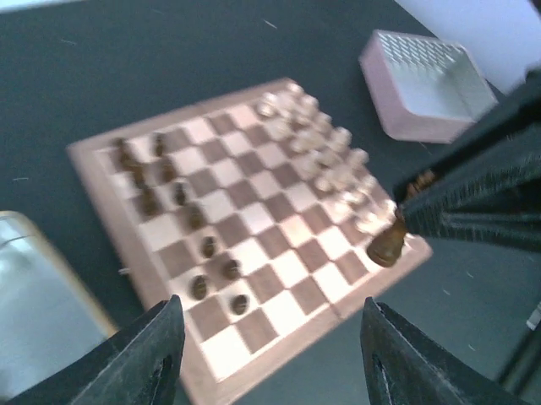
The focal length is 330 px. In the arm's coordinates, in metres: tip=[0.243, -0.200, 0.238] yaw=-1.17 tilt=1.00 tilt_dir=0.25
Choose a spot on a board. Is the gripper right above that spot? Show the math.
Board: at (308, 274)
Where the gripper would land: (216, 370)
Error right in the picture ≈ 0.081 m
Error up in the picture ≈ 0.086 m
Picture right, in the arm's axes = (cos(yaw), sin(yaw)) = (cos(-1.17), sin(-1.17)) = (0.390, -0.921)
Picture up, in the arm's axes = (-sin(yaw), cos(yaw)) = (0.921, 0.390)
Move = error right · picture right + error up · picture up = 0.081 · (0.390, -0.921) + 0.086 · (0.921, 0.390) = (0.111, -0.041) m
Goal = tip + move = (0.243, -0.200) + (0.111, -0.041) = (0.354, -0.241) m
Length of the move = √(0.111² + (-0.041)²) = 0.118 m
Lined up (within 0.02 m)? 0.118 ≥ 0.02, so no
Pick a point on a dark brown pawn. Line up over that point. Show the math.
Dark brown pawn: at (239, 303)
Where the gripper would land: (216, 370)
Error right in the picture ≈ 0.015 m
Error up in the picture ≈ 0.054 m
Picture right, in the arm's axes = (cos(yaw), sin(yaw)) = (cos(-1.17), sin(-1.17)) = (0.390, -0.921)
Picture up, in the arm's axes = (-sin(yaw), cos(yaw)) = (0.921, 0.390)
Move = error right · picture right + error up · picture up = 0.015 · (0.390, -0.921) + 0.054 · (0.921, 0.390) = (0.056, 0.007) m
Goal = tip + move = (0.243, -0.200) + (0.056, 0.007) = (0.299, -0.193) m
Length of the move = √(0.056² + 0.007²) = 0.056 m
Already lined up (within 0.02 m)? 0.056 ≥ 0.02, so no
